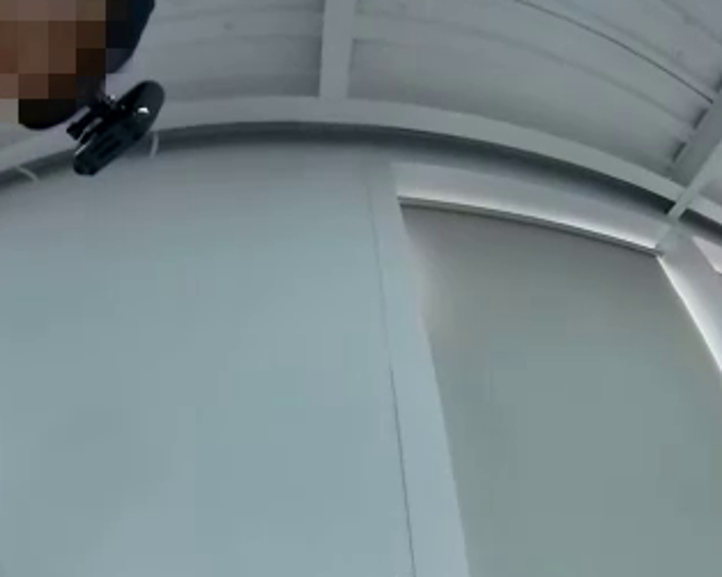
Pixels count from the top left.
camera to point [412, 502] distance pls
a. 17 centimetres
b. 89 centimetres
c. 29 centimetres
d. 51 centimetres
d
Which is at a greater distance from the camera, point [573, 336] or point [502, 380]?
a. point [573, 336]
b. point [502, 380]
a
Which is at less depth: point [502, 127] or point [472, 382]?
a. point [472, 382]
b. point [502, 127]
a
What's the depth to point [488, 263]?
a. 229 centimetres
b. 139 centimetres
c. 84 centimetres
b
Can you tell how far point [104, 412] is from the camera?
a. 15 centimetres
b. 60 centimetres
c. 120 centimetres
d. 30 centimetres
b
